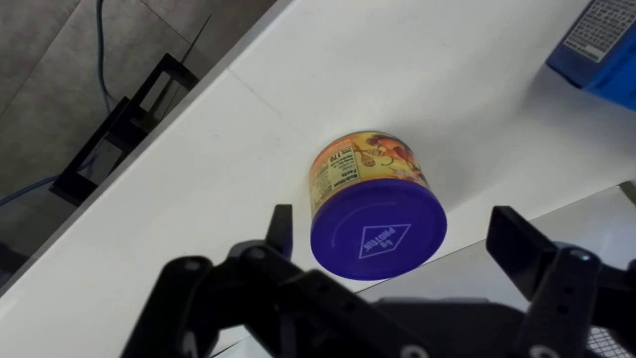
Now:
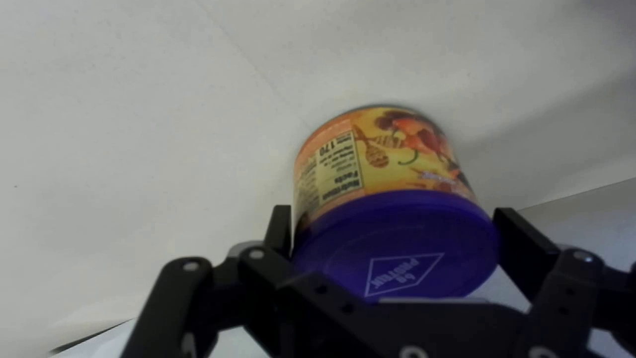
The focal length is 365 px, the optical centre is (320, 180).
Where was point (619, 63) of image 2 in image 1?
[551, 138]
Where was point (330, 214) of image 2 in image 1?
moved
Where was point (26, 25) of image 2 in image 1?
[214, 164]
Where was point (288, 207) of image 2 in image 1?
on the gripper
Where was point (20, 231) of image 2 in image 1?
hidden
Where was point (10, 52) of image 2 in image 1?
[202, 178]
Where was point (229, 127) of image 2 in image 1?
hidden
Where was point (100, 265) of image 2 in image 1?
hidden
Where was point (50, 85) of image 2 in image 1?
[219, 191]
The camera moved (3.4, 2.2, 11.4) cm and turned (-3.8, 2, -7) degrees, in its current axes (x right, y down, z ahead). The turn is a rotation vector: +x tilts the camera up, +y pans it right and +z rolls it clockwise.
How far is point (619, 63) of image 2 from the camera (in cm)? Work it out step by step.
In image 1: (551, 138)
Lens distortion: small
Corrected for the turn = (551, 138) rotated by (3.8, -2, 7) degrees = (540, 142)
Disparity in x = 540 - 619 = -79 px
Pixels from centre = 540 - 320 = 220 px
Depth = (focal length × move right - pixels from centre × move ahead) / disparity = (365 × 3.4 - 220 × 11.4) / (-79) = (1241 - 2508) / (-79) = -1267 / (-79) = 16.0 cm
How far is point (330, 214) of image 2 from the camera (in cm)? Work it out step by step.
In image 1: it moved, so can't triangulate
Estimated depth ≈ 13.7 cm
